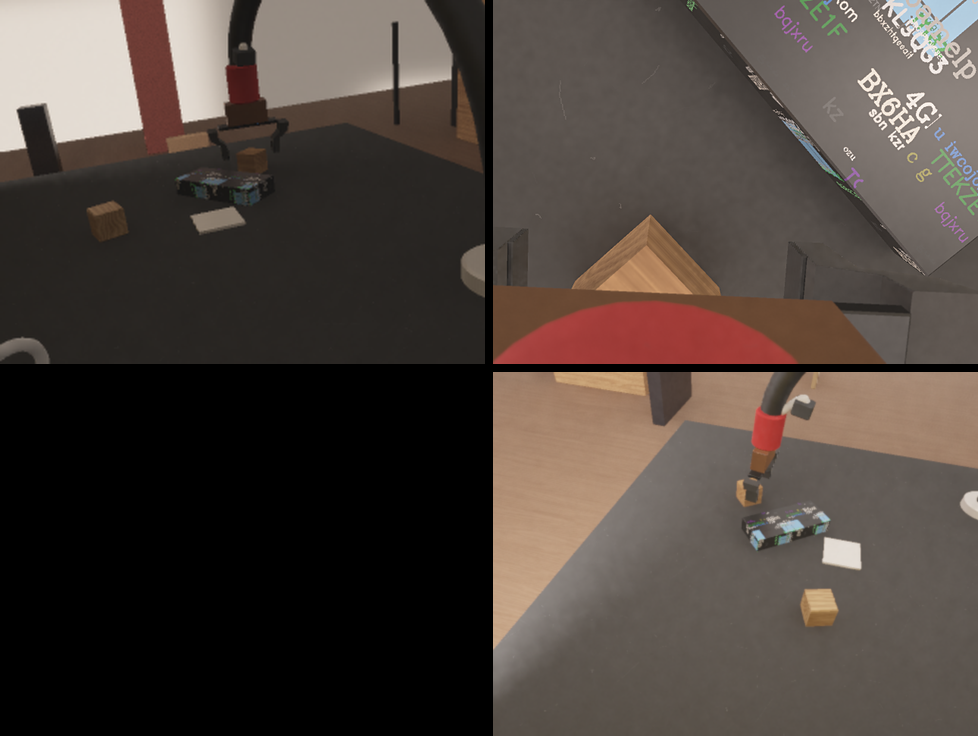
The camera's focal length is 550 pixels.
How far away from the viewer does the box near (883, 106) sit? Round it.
Close to 18 centimetres.
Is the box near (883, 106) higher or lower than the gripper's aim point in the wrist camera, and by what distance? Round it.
Estimate: 5 centimetres up.
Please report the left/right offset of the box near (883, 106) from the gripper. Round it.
Best guess: 7 centimetres to the right.
